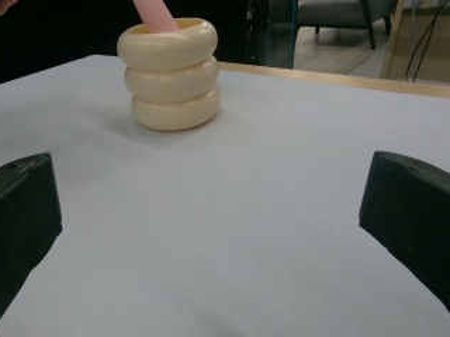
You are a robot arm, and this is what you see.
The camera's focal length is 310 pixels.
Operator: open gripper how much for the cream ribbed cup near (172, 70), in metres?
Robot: 0.097
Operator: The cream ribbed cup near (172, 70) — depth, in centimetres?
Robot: 29.3
